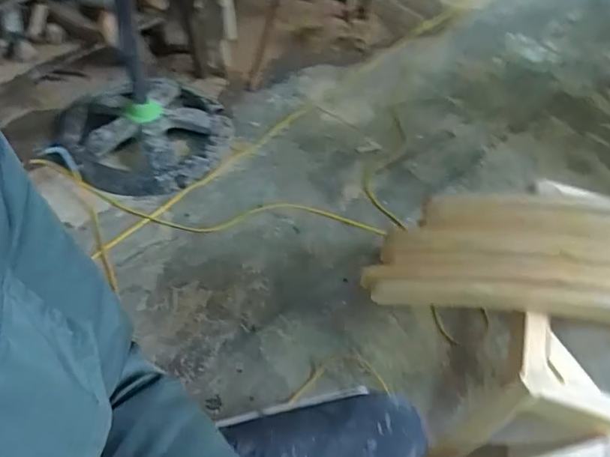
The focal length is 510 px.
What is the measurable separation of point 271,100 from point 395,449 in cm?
130.1

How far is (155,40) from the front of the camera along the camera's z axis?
1636 mm

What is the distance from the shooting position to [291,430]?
21.07 inches

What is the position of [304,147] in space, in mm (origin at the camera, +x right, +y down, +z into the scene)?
(-2, -240, 1523)

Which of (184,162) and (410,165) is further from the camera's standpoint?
(410,165)

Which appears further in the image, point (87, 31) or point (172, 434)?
point (87, 31)

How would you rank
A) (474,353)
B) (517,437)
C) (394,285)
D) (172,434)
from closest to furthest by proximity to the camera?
(172,434) → (394,285) → (517,437) → (474,353)

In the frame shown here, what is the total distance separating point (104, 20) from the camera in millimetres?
1317

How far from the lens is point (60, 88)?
152.1 centimetres

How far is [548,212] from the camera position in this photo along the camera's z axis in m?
0.890

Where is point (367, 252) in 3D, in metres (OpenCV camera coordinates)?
(0.158, 0.062, 1.300)

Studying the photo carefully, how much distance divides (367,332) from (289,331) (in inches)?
7.37

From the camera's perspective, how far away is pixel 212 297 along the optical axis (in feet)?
3.957

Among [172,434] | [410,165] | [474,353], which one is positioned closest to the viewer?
[172,434]

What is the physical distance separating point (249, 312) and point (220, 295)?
7.9cm

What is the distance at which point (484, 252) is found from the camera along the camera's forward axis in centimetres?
85.4

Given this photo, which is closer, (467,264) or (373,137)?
(467,264)

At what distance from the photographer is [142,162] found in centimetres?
138.1

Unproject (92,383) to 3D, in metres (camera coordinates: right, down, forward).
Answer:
(-0.094, 0.069, 0.226)

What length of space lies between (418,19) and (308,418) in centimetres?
177.1

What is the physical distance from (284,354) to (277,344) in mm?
29

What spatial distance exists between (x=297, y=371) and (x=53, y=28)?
1.085 meters

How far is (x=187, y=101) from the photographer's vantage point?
153.1 centimetres
